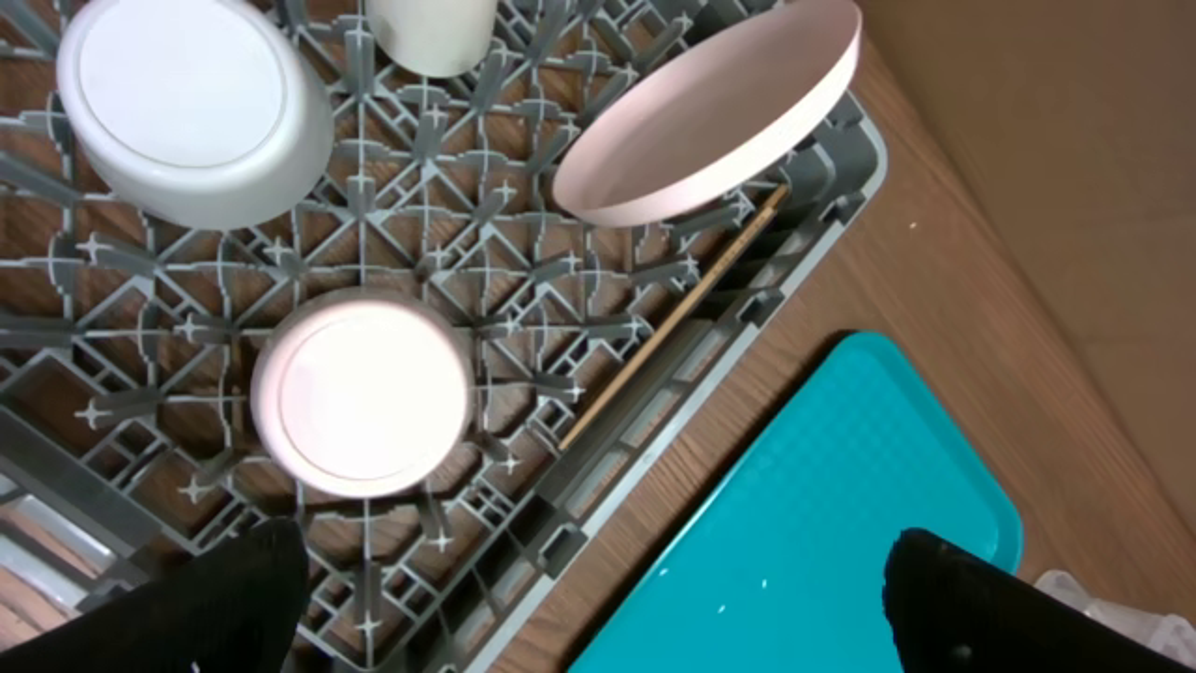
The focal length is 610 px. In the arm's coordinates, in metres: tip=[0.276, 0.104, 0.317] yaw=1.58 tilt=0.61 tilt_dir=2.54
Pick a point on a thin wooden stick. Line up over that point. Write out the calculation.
Thin wooden stick: pixel (750, 232)
Where the gripper would land: (427, 414)
Gap right in the picture ~ 0.237 m
Gap up in the picture ~ 0.125 m
Picture right, in the arm's axes = (cos(yaw), sin(yaw)) = (cos(1.58), sin(1.58)) = (-0.009, 1.000)
Picture up, in the arm's axes = (-sin(yaw), cos(yaw)) = (-1.000, -0.009)
Move = gap right * picture right + gap up * picture up = 0.237 * (-0.009, 1.000) + 0.125 * (-1.000, -0.009) = (-0.127, 0.236) m
New position = tip + move = (0.276, 0.104) + (-0.127, 0.236) = (0.149, 0.340) m
Length of the move = sqrt((-0.127)**2 + 0.236**2) = 0.268 m
Lined up before the move (within 0.02 m)? 0.268 >= 0.02, so no
